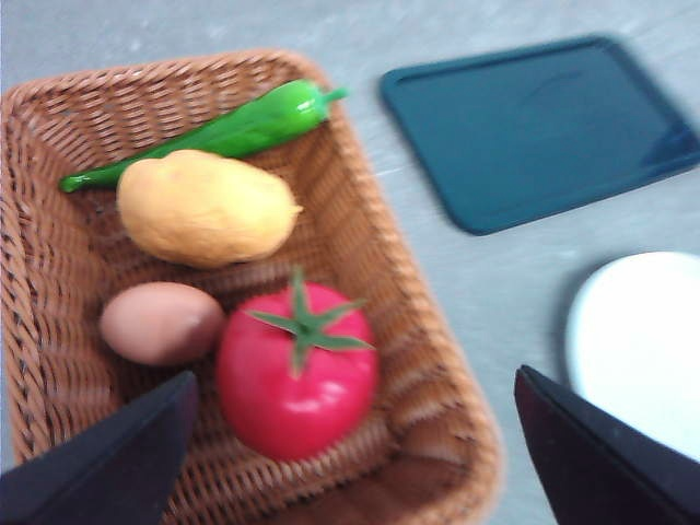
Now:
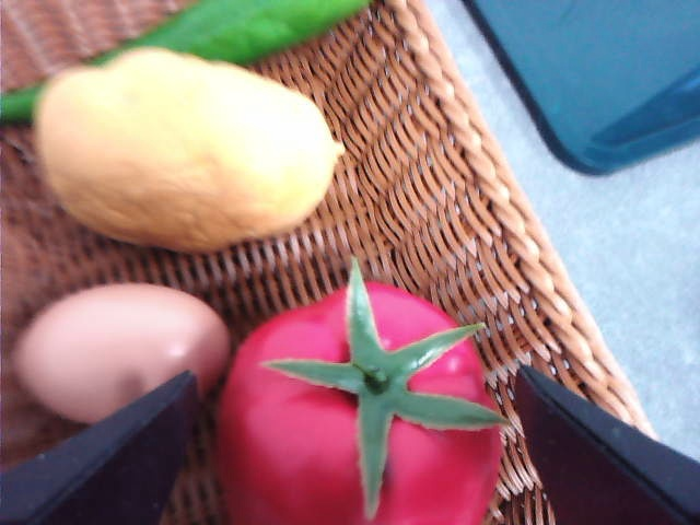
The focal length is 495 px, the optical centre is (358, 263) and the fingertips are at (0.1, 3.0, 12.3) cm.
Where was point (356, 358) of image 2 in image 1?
[296, 317]
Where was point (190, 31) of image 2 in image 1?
[209, 136]
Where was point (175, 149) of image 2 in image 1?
[199, 203]
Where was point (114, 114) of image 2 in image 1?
[166, 184]
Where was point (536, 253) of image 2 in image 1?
[411, 271]
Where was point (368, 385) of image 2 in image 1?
[302, 331]
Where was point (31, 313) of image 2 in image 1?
[101, 303]
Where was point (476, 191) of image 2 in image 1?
[378, 236]
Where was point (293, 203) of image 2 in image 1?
[267, 239]
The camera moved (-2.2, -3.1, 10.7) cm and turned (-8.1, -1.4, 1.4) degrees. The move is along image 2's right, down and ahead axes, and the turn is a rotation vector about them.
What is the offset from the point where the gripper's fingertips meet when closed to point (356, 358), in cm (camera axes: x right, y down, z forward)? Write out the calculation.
In image 1: (296, 317)
Lens distortion: small
Corrected for the turn = (296, 317) rotated by (8.1, 1.4, -1.4) degrees = (309, 248)
Shift in y = 248 − 358 = -110 px
Pixels from centre = 248 − 263 = -15 px
Depth = (focal length × move down − pixels from centre × move ahead) ÷ shift = (495 × (-3.1) − (-15) × 10.7) ÷ (-110) = (-1534.5 − (-160.5)) ÷ (-110) = -1374 ÷ (-110) = 12.5 cm
Right of the camera = (x − centre x) × depth ÷ focal length = (356 − 358) × 12.5 ÷ 495 = -0.1 cm
Down from the camera = (y − centre y) × depth ÷ focal length = (358 − 263) × 12.5 ÷ 495 = 2.4 cm
Offset = (right, down, depth) − fingertips = (-0.1, 2.4, 12.5) − (0.1, 3.0, 12.3) = (-0.2, -0.6, 0.2) cm
Between the fingers? yes
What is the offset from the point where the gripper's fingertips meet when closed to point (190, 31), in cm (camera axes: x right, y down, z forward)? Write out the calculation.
In image 1: (209, 136)
Lens distortion: small
Corrected for the turn = (209, 136) rotated by (8.1, 1.4, -1.4) degrees = (211, 63)
Shift in y = 63 − 31 = 32 px
Pixels from centre = 63 − 263 = -200 px
Depth = (focal length × move down − pixels from centre × move ahead) ÷ shift = (495 × (-3.1) − (-200) × 10.7) ÷ 32 = (-1534.5 − (-2140)) ÷ 32 = 605.5 ÷ 32 = 18.9 cm
Right of the camera = (x − centre x) × depth ÷ focal length = (190 − 358) × 18.9 ÷ 495 = -6.4 cm
Down from the camera = (y − centre y) × depth ÷ focal length = (31 − 263) × 18.9 ÷ 495 = -8.9 cm
Offset = (right, down, depth) − fingertips = (-6.4, -8.9, 18.9) − (0.1, 3.0, 12.3) = (-6.5, -11.9, 6.6) cm
Between the fingers? no
